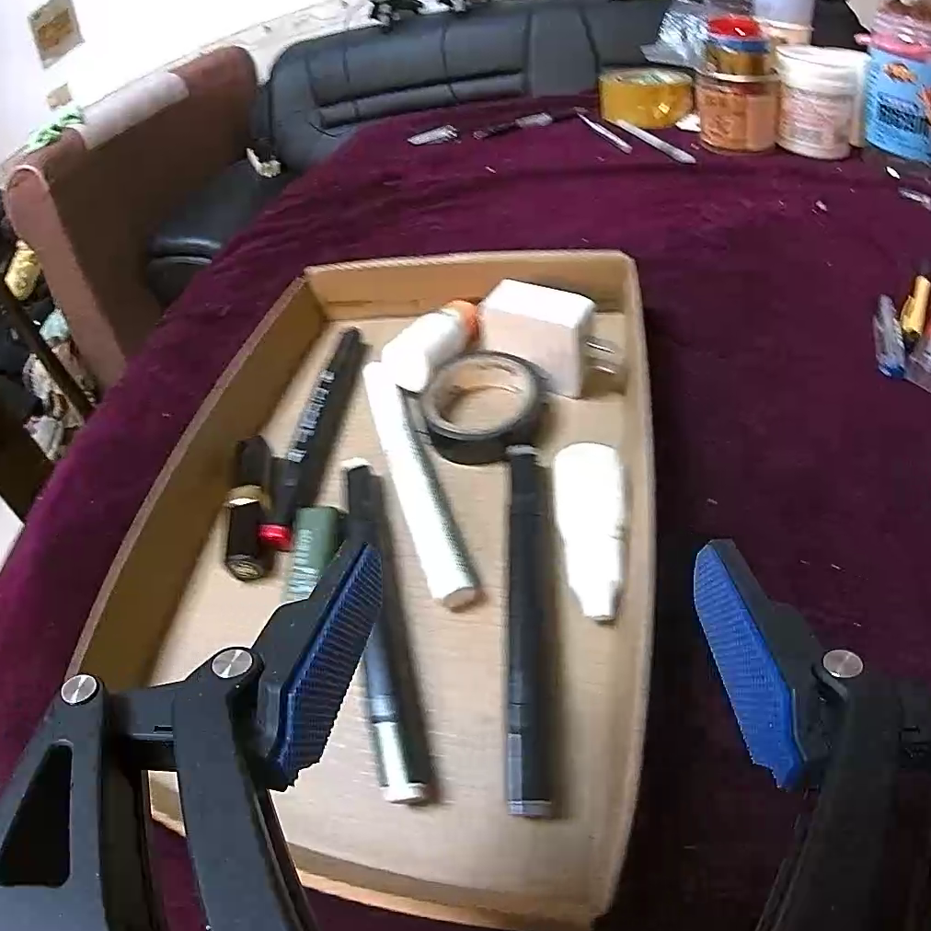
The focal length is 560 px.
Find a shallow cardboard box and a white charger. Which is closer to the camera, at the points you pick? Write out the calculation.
Shallow cardboard box: pixel (637, 429), depth ≈ 22.1 cm
White charger: pixel (545, 337), depth ≈ 25.4 cm
Compare the depths: 22.1 < 25.4
Answer: shallow cardboard box
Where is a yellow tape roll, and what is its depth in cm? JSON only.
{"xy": [646, 97], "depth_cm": 54.6}
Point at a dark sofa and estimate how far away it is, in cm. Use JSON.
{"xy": [439, 61], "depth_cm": 130.1}
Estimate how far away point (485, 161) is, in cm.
52.5
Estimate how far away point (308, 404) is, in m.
0.270
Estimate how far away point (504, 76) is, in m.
1.321
